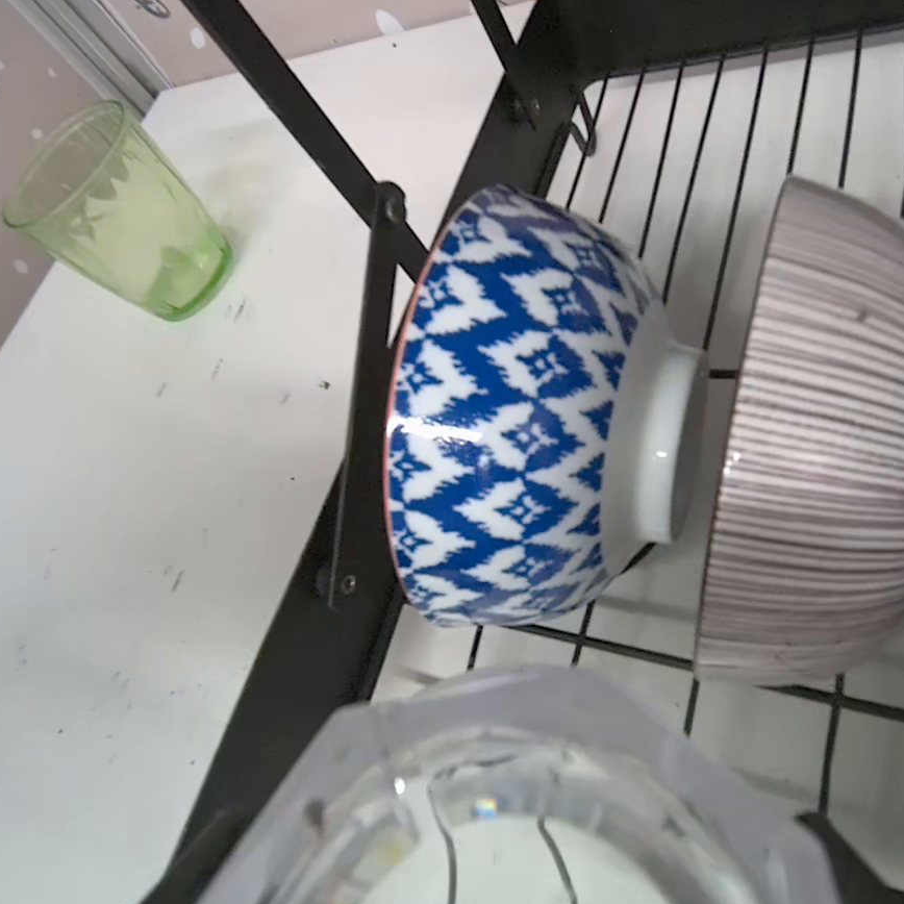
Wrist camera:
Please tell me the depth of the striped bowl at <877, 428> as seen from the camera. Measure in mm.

Depth: 121 mm.

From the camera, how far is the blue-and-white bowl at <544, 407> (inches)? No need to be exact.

Approximately 6 in.

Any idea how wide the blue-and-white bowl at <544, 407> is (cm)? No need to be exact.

I'd say 7 cm.

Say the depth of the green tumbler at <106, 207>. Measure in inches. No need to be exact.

Roughly 14 in.

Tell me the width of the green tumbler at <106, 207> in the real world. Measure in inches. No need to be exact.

3 in or so.

